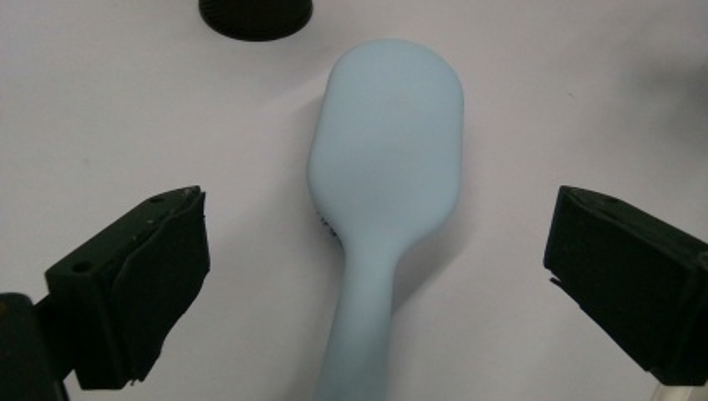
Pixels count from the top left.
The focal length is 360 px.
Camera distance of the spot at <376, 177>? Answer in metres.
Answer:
0.158
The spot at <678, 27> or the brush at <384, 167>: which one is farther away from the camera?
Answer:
spot at <678, 27>
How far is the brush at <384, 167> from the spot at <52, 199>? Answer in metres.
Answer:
0.163
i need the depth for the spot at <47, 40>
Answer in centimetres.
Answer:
23.0
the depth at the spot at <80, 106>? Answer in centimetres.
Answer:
20.7
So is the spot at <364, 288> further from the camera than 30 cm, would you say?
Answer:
no
